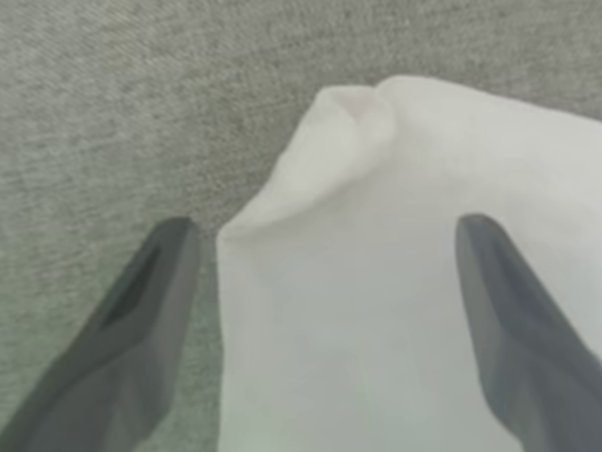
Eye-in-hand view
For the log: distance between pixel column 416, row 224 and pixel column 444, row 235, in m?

Best guess: 0.006 m.

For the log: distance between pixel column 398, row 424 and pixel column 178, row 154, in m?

Best guess: 0.067 m.

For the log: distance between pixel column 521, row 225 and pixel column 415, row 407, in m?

Best guess: 0.041 m.

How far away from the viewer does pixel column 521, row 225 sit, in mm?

Roughly 124 mm.

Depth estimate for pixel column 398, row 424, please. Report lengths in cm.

About 12.7 cm from the camera.

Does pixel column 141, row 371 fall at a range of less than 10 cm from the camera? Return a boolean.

True

